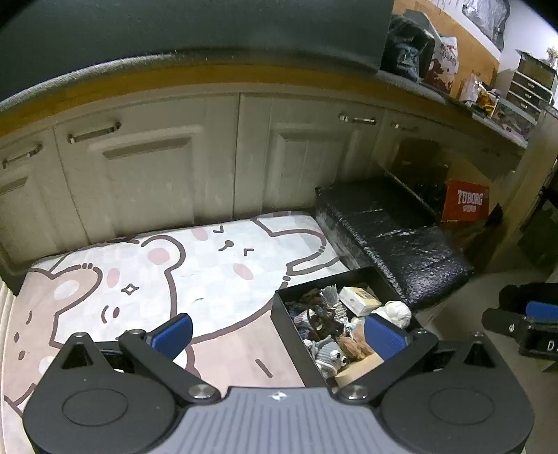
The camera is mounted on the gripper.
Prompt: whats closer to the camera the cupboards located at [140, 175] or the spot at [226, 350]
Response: The spot at [226, 350]

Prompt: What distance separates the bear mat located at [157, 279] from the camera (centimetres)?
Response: 44.2 centimetres

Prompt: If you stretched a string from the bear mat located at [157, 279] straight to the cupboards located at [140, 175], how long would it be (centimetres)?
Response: 20.3 centimetres

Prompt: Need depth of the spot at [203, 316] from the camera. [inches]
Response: 16.0 inches

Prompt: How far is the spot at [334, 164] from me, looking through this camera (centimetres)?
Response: 59.0 centimetres

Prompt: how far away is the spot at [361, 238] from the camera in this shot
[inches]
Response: 19.3 inches

